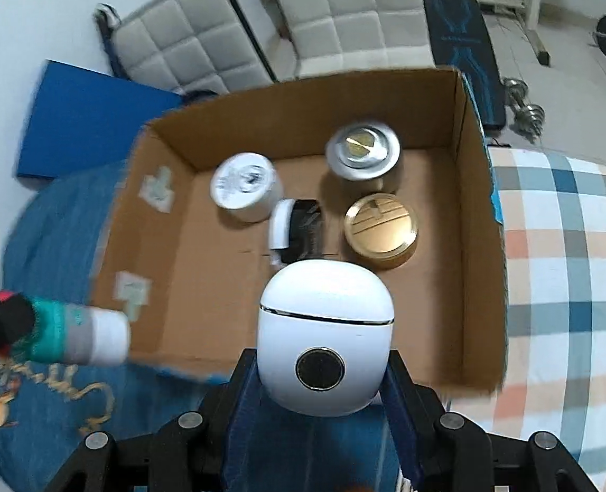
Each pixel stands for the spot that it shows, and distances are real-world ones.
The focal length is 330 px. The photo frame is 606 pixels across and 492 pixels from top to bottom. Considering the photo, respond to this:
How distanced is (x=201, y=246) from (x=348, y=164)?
18.8 cm

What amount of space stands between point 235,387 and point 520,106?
1382mm

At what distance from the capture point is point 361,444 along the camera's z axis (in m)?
0.24

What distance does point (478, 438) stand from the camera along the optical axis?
0.193ft

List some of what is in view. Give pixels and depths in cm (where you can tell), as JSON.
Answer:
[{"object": "white rounded case", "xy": [325, 338], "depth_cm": 9.5}, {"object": "plaid sheet", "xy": [602, 275]}]

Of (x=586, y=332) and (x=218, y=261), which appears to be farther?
(x=218, y=261)

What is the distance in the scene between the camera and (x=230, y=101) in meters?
0.31

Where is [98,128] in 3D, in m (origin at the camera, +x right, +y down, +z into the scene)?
(-0.504, -0.297, 0.651)

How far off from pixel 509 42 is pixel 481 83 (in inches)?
24.26

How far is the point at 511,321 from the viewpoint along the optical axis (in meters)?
0.23

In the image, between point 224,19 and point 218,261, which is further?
point 224,19

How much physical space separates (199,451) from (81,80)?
34.64 inches

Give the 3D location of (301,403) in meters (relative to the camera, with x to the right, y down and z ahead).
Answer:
(-0.001, 0.050, 0.096)

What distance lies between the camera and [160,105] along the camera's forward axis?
77.7 cm

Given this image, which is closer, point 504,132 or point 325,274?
point 325,274

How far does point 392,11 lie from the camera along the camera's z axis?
0.70 metres

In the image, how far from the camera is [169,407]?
0.30 m

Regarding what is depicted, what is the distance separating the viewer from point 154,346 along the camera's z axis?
1.119 feet
